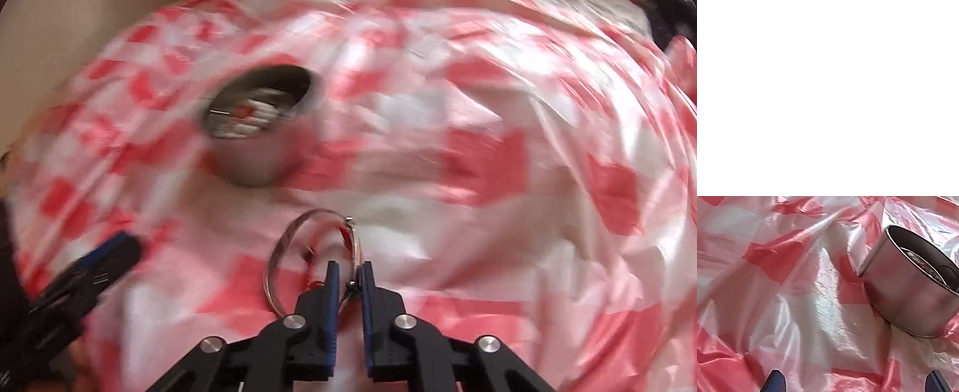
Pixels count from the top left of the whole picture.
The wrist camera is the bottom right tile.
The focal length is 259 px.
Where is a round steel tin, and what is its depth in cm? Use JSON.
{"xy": [916, 284], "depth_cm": 18.1}
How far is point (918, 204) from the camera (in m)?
0.524
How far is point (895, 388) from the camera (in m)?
0.148
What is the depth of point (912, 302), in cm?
18.9
